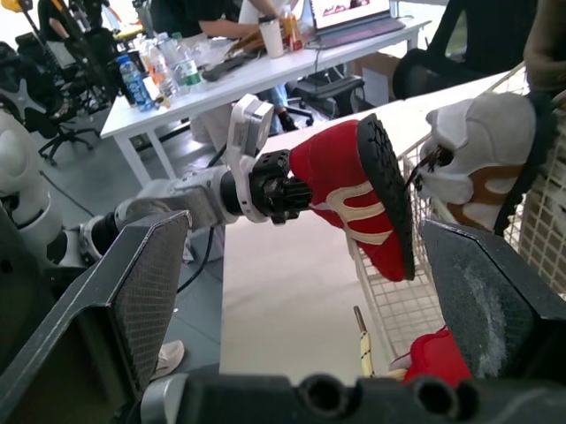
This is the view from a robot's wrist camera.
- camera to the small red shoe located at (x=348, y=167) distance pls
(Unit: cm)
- Roughly 23.4 cm.
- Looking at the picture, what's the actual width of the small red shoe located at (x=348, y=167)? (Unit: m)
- My estimate is 0.065 m.
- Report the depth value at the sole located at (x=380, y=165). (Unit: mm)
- It's 229 mm away.
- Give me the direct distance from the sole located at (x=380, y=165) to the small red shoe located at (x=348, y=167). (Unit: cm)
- roughly 2.1 cm
